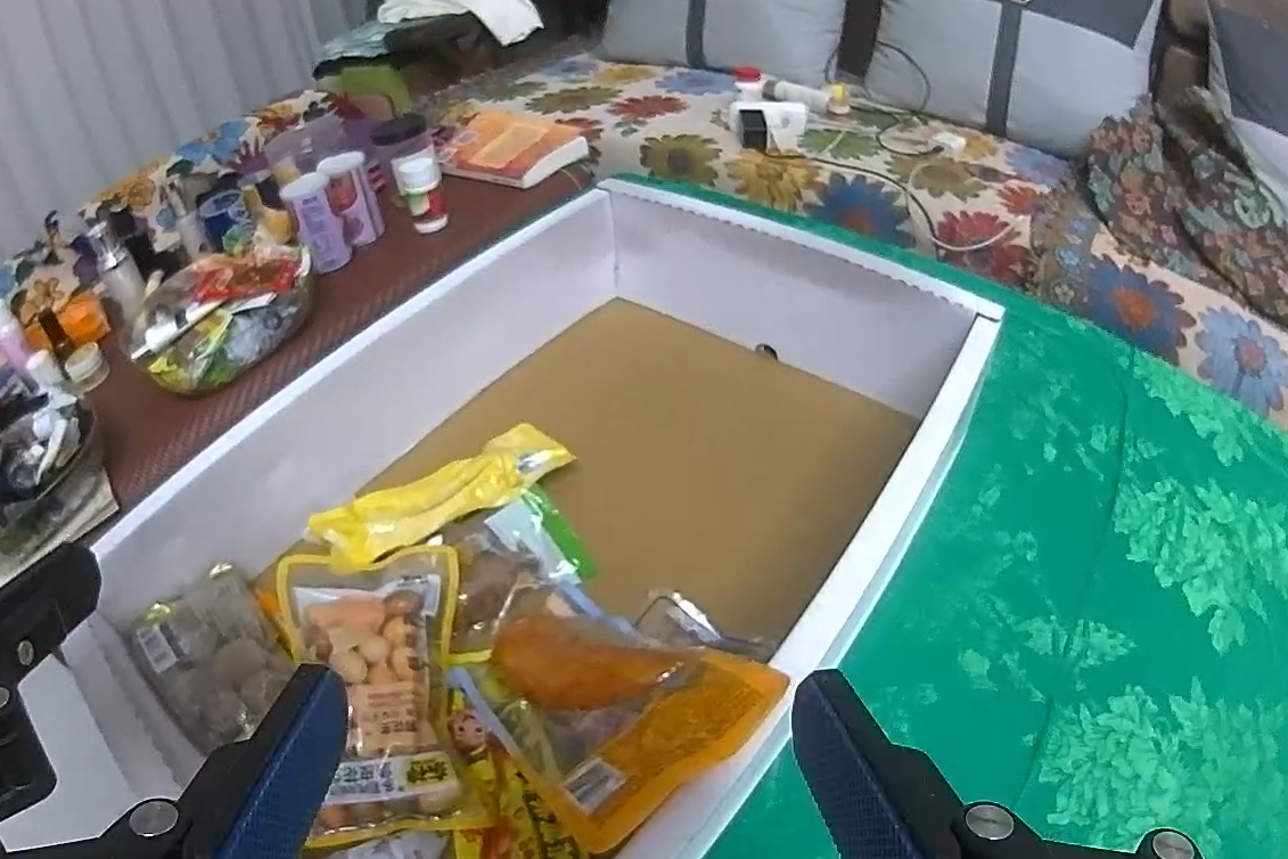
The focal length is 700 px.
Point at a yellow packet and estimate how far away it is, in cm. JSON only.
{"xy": [457, 485], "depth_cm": 43.7}
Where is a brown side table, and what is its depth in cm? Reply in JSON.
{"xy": [491, 220], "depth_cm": 89.0}
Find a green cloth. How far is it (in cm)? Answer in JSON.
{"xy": [1141, 599], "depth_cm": 32.2}
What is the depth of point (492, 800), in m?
0.299
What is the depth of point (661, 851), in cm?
19.9
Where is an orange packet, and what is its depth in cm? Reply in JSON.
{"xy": [630, 704], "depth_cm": 26.4}
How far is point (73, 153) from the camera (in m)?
1.952
